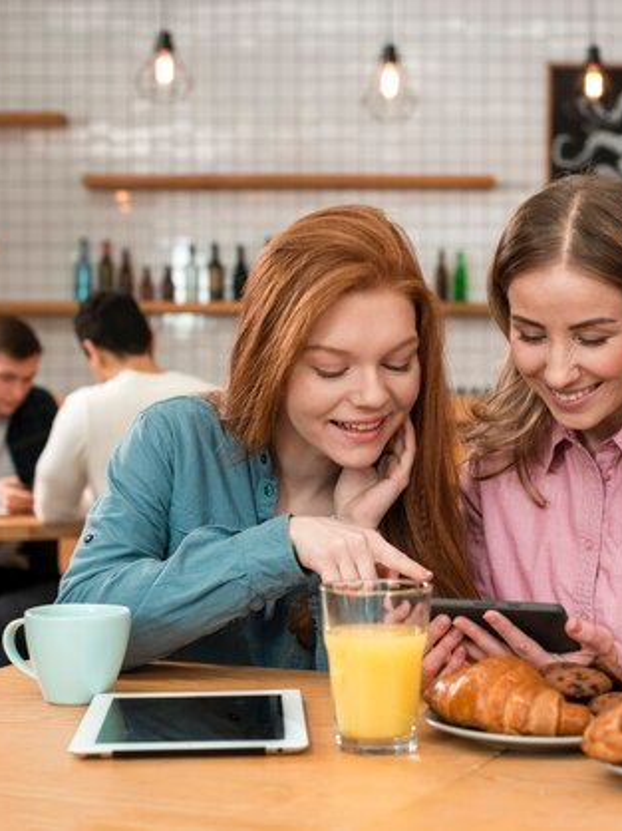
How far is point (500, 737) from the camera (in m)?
1.398
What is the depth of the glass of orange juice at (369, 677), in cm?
142.1
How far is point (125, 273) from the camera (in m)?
6.762
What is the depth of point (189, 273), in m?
6.844
